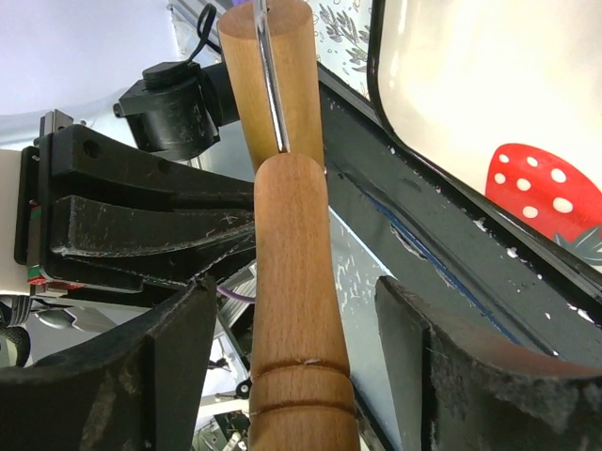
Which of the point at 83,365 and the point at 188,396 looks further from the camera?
the point at 188,396

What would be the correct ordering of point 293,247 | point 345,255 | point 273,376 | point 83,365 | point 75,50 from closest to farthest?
point 83,365 → point 273,376 → point 293,247 → point 345,255 → point 75,50

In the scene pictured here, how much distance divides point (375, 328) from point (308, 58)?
366 mm

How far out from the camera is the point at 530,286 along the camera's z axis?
25.1 cm

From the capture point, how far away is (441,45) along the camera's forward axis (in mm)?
234

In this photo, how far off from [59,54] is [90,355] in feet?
2.236

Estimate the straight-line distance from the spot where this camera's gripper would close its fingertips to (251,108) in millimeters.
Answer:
80

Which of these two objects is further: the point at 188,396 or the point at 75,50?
the point at 75,50

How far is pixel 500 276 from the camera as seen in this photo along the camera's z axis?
0.883 ft

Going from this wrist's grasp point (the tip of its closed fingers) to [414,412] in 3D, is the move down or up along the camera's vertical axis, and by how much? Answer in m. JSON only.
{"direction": "down", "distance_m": 0.026}

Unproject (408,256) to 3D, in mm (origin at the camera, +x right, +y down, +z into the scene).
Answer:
(92, 26, 348)

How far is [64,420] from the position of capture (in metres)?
0.053

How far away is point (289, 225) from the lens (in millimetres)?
138

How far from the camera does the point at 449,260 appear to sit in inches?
12.10

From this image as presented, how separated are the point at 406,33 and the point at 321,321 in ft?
0.683

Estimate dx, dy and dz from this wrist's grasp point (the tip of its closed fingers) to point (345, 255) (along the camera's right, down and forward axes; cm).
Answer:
(5.2, 1.3, 30.7)

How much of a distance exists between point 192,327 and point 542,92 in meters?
0.192

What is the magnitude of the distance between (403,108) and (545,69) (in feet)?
0.330

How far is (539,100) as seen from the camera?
19.8 cm

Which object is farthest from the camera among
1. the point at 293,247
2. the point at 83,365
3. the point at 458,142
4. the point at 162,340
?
the point at 458,142

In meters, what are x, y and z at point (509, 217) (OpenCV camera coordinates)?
(0.116, -0.004, 0.227)

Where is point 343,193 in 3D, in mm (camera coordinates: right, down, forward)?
(42, -32, 401)

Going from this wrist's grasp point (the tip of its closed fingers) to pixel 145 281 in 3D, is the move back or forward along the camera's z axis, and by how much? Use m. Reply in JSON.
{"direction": "forward", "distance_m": 0.036}

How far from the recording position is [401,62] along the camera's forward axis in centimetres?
26.6

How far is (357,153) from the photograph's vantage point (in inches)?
14.02

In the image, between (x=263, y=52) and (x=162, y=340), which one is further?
(x=263, y=52)

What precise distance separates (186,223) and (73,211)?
0.046 metres
